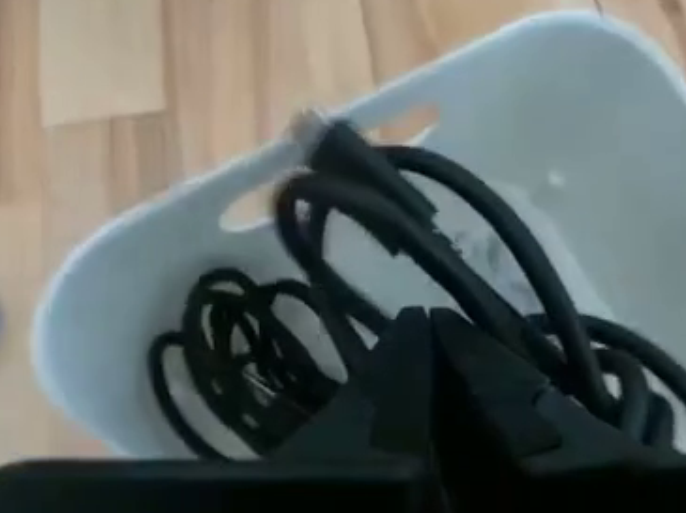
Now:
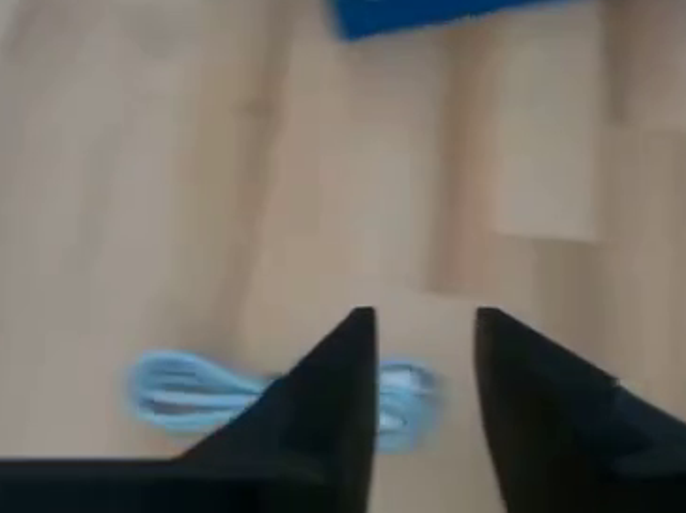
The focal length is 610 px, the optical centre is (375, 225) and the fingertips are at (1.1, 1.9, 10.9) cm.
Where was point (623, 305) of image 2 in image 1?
[194, 170]
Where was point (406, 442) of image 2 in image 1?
out of view
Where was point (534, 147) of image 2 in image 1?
[85, 19]
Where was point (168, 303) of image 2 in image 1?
out of view
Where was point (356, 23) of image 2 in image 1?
out of view
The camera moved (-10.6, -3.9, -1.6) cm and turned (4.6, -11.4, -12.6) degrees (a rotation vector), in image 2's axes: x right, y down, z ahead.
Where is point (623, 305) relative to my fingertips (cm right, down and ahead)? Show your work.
Same point in image 1: (194, 170)
Lens distortion: small
Corrected for the turn = (194, 170) rotated by (-4.6, 11.4, 12.6) degrees = (330, 196)
Shift in x = 330 - 623 = -293 px
Pixels from centre = 330 - 375 = -45 px
Depth = (focal length * move right - pixels from centre * move ahead) / shift = (610 * (-10.6) - (-45) * (-1.6)) / (-293) = (-6466 - 72) / (-293) = -6538 / (-293) = 22.3 cm
Right of the camera = (x - centre x) * depth / focal length = (623 - 375) * 22.3 / 610 = 9.1 cm
Down from the camera = (y - centre y) * depth / focal length = (305 - 225) * 22.3 / 610 = 2.9 cm
Offset = (right, down, depth) - fingertips = (9.1, 2.9, 22.3) - (1.1, 1.9, 10.9) = (8.0, 1.0, 11.4) cm
Is that point where the fingertips would close? no
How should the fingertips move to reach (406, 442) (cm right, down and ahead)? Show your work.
Same point in image 1: out of view, so can't triangulate
Depth by eye: about 21.3 cm
Right of the camera = (x - centre x) * depth / focal length = (406 - 375) * 21.3 / 610 = 1.1 cm
Down from the camera = (y - centre y) * depth / focal length = (442 - 225) * 21.3 / 610 = 7.6 cm
Offset = (right, down, depth) - fingertips = (1.1, 7.6, 21.3) - (1.1, 1.9, 10.9) = (0.0, 5.7, 10.4) cm
Is that point where the fingertips would close? no
